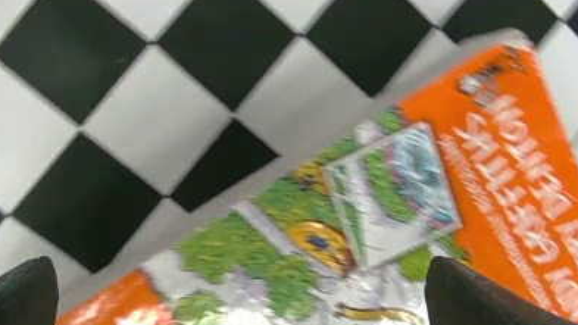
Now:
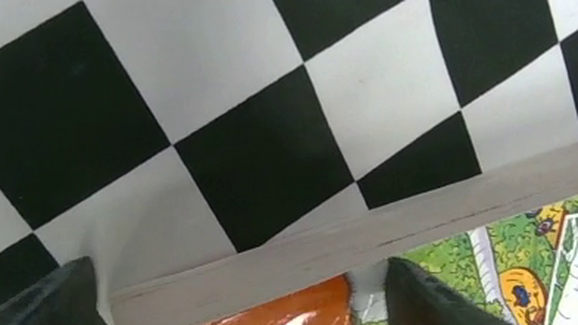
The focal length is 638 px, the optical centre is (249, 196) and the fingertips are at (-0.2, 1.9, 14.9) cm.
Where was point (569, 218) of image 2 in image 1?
[328, 168]
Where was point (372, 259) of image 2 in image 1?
[155, 252]
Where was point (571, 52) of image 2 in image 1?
[316, 37]
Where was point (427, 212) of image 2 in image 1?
[220, 200]
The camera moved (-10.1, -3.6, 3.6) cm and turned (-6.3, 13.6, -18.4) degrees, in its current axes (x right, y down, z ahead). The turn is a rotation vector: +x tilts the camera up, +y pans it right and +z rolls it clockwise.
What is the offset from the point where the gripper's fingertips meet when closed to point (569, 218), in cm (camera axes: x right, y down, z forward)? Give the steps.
Match in image 1: (328, 168)
Lens distortion: small
With the camera's turn undone = (328, 168) rotated by (6.3, -13.6, 18.4) degrees = (195, 101)
Shift in x = 195 - 569 = -374 px
Pixels from centre = 195 - 249 = -54 px
Depth = (focal length * move right - pixels from centre * move ahead) / shift = (638 * (-10.1) - (-54) * 3.6) / (-374) = (-6443.8 - (-194.4)) / (-374) = -6249.4 / (-374) = 16.7 cm
Right of the camera = (x - centre x) * depth / focal length = (569 - 249) * 16.7 / 638 = 8.4 cm
Down from the camera = (y - centre y) * depth / focal length = (218 - 196) * 16.7 / 638 = 0.6 cm
Offset = (right, down, depth) - fingertips = (8.4, 0.6, 16.7) - (-0.2, 1.9, 14.9) = (8.6, -1.3, 1.8) cm
Would closing now pinch that exact spot? no
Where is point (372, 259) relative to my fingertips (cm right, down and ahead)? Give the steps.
Match in image 1: (155, 252)
Lens distortion: small
With the camera's turn undone = (155, 252) rotated by (6.3, -13.6, 18.4) degrees = (-8, 124)
Shift in x = -8 - 372 = -380 px
Pixels from centre = -8 - 249 = -257 px
Depth = (focal length * move right - pixels from centre * move ahead) / shift = (638 * (-10.1) - (-257) * 3.6) / (-380) = (-6443.8 - (-925.2)) / (-380) = -5518.6 / (-380) = 14.5 cm
Right of the camera = (x - centre x) * depth / focal length = (372 - 249) * 14.5 / 638 = 2.8 cm
Down from the camera = (y - centre y) * depth / focal length = (259 - 196) * 14.5 / 638 = 1.4 cm
Offset = (right, down, depth) - fingertips = (2.8, 1.4, 14.5) - (-0.2, 1.9, 14.9) = (3.0, -0.5, -0.4) cm
Would closing now pinch that exact spot? maybe
